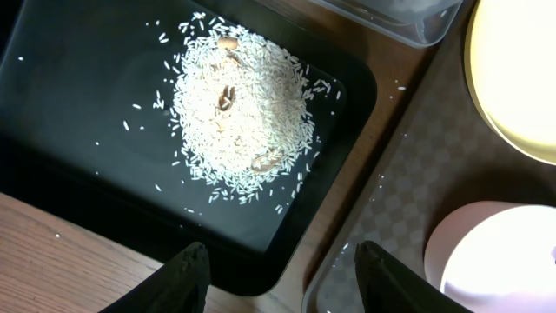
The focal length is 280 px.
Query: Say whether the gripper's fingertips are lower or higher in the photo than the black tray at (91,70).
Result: Lower
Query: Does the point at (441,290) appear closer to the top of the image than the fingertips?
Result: No
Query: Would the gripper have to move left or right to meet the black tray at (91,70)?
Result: Left
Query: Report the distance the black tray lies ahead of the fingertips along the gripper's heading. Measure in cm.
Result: 15.0 cm
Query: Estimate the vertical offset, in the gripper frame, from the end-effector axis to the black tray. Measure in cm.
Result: Up by 3.7 cm
